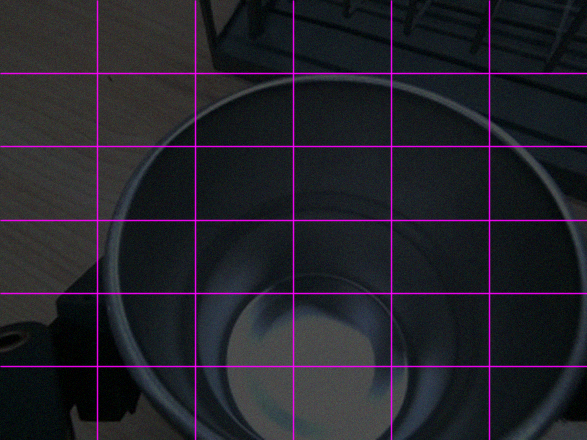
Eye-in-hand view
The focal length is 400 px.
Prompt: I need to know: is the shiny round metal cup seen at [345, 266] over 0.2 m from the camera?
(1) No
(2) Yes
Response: (1) No

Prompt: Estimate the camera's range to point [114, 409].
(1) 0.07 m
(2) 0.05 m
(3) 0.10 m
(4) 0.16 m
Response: (1) 0.07 m

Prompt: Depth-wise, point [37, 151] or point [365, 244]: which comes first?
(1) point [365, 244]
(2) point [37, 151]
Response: (1) point [365, 244]

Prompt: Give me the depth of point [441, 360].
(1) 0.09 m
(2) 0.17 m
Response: (1) 0.09 m

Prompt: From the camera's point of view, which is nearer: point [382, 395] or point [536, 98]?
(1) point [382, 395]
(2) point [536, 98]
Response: (1) point [382, 395]

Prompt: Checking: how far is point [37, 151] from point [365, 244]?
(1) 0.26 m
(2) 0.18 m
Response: (2) 0.18 m

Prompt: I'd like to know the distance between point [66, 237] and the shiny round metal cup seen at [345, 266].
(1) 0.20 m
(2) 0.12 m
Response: (2) 0.12 m

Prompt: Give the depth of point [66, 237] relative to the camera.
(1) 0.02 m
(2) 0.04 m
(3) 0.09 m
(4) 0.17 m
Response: (4) 0.17 m

